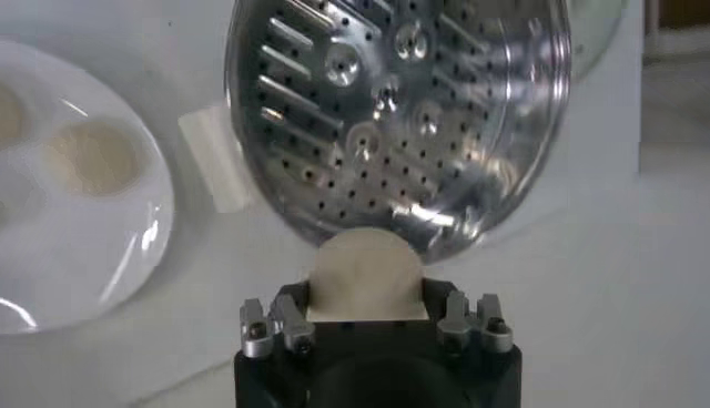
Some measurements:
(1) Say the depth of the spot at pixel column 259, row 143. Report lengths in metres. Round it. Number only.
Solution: 0.33
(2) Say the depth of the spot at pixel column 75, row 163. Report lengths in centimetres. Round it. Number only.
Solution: 41
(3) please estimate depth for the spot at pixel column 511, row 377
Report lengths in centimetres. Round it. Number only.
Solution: 14
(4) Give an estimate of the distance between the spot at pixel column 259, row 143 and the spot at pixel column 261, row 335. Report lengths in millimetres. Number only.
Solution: 218
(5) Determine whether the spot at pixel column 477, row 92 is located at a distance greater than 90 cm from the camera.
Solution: Nope
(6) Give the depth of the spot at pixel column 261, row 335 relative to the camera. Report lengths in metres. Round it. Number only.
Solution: 0.15
